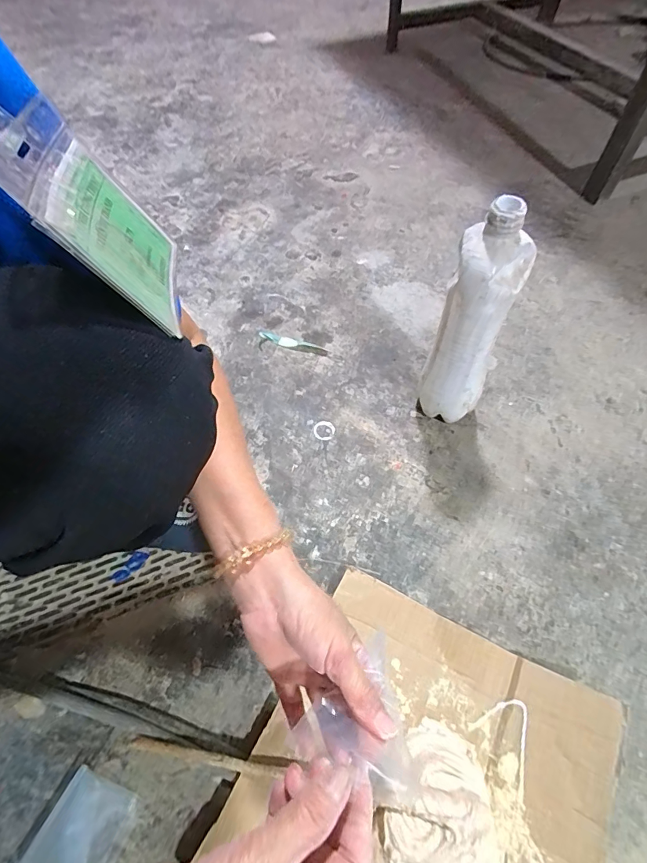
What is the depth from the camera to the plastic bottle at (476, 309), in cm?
47.8
